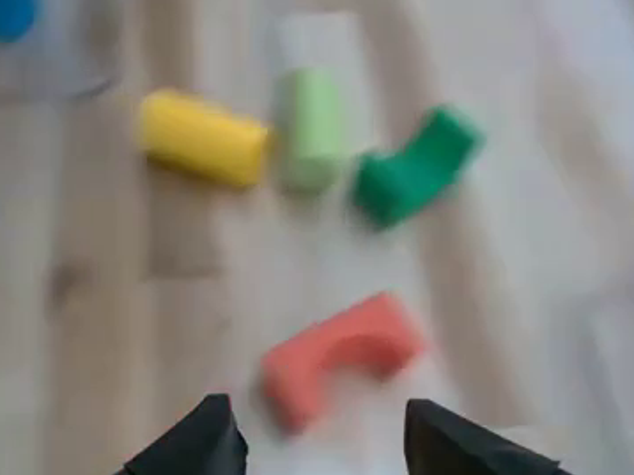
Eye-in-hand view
1. If x runs from the photo's left edge rightward, is the orange arch near <340, 360>'s x minus the yellow cylinder near <204, 137>'s x positive?
yes
2. After a horizontal flip (left swapped with right), which half of the image would the yellow cylinder near <204, 137> be in, right or left?
right
3. With y measured upward from the image's bottom edge, which of the green arch near <418, 167> or the orange arch near <340, 360> comes first when sorting by y ascending?
the orange arch
4. If something struck the green arch near <418, 167> on its left as seen in the photo, would the green arch near <418, 167> move toward the middle or the edge of the frame?
the edge
5. In a y-up frame laid over the photo, is the y component of the offset vector from the green arch near <418, 167> toward the orange arch near <340, 360> negative or positive?
negative
